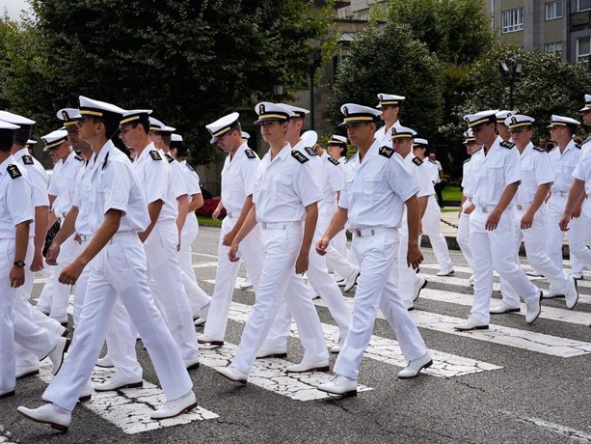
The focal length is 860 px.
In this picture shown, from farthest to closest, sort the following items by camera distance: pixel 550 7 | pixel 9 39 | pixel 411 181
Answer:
pixel 550 7
pixel 9 39
pixel 411 181

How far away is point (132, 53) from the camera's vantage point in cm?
2821

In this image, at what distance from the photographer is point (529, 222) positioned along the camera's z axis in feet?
31.1

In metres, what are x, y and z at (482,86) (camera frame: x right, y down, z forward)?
(8.99, -6.52, 41.57)

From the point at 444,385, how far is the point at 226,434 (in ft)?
6.13

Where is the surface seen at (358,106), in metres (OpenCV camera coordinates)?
(0.46, -0.85, 6.37)

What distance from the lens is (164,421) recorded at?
5.43 m

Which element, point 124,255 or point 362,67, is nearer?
point 124,255

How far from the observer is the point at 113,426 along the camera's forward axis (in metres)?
5.40

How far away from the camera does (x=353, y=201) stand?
6452mm

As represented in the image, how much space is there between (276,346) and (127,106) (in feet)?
78.5

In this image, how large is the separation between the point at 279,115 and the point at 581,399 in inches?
119

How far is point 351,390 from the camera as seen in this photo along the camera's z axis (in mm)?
5959

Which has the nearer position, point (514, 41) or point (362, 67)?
point (362, 67)

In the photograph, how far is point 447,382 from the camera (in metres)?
6.35

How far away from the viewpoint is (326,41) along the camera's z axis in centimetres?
3552

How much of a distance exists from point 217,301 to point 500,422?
3.27m

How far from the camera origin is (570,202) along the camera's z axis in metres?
8.96

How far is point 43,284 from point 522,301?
688 centimetres

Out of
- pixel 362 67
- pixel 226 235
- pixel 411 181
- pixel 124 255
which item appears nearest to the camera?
pixel 124 255

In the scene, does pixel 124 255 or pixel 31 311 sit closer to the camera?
pixel 124 255

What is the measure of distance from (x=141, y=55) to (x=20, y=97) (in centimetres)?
682

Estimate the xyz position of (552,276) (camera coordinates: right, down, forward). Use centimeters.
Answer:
(293, 62, 985)
